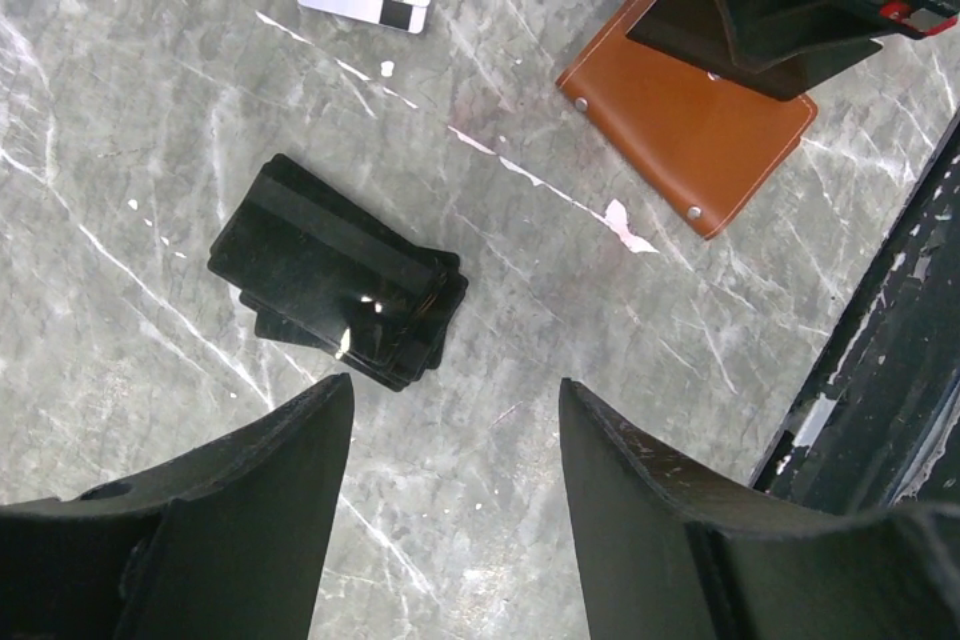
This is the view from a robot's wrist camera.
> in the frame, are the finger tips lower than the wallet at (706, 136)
Yes.
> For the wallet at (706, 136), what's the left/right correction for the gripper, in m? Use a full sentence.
The lateral move that lines the hand up with the wallet at (706, 136) is 0.110 metres right.
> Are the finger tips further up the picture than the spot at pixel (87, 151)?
No.
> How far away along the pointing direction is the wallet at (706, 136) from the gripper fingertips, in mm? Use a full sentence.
Moving straight along its axis, the tool tip reaches the level of the wallet at (706, 136) after 156 millimetres.
